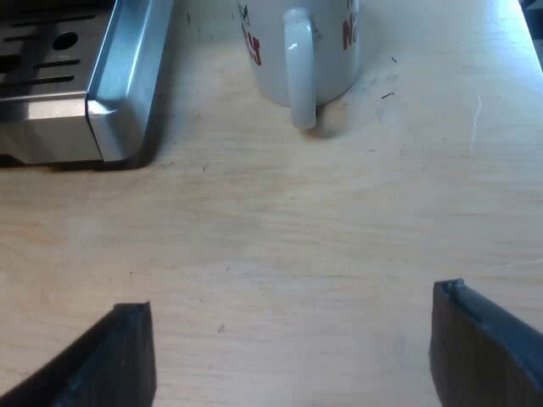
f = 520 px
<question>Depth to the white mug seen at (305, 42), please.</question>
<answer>Estimated at 29.7 cm.</answer>
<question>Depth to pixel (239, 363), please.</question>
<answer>Estimated at 28.0 cm.</answer>
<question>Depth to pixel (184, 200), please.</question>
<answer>Estimated at 34.5 cm.</answer>
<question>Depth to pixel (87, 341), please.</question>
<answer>Estimated at 8.9 cm.</answer>
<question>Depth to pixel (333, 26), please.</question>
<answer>Estimated at 32.1 cm.</answer>
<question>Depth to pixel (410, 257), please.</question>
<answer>Estimated at 30.1 cm.</answer>
